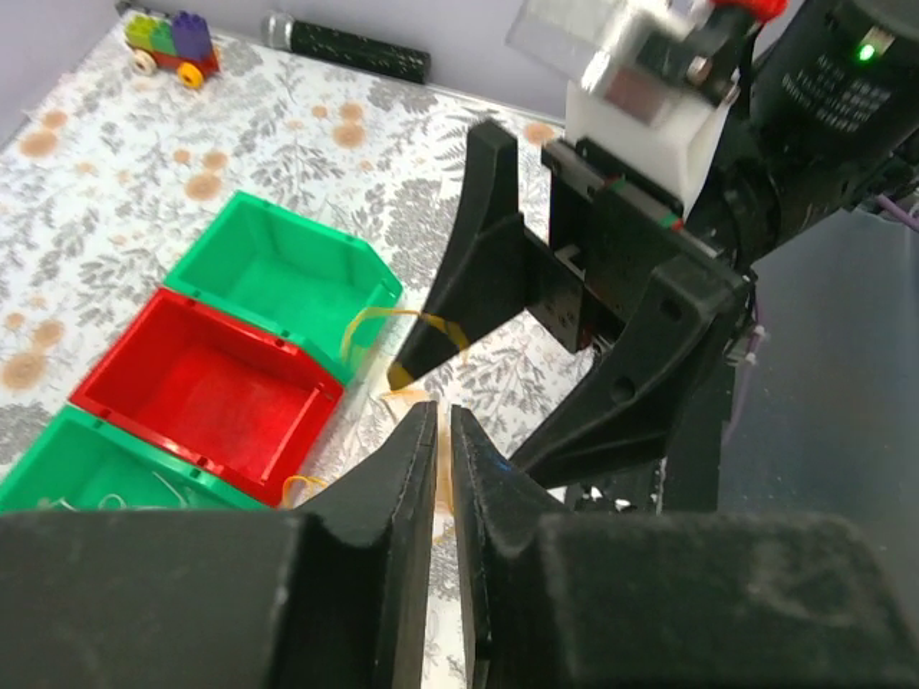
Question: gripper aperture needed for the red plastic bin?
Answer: about 12 centimeters

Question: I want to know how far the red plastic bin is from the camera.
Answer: about 53 centimeters

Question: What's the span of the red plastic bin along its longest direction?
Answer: about 18 centimeters

